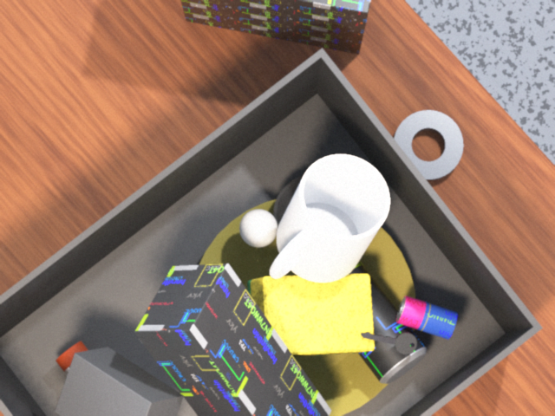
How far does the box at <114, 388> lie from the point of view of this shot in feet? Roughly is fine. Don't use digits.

six feet

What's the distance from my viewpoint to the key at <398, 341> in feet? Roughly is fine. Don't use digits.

six feet

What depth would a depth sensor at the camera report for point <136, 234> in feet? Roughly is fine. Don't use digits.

six feet

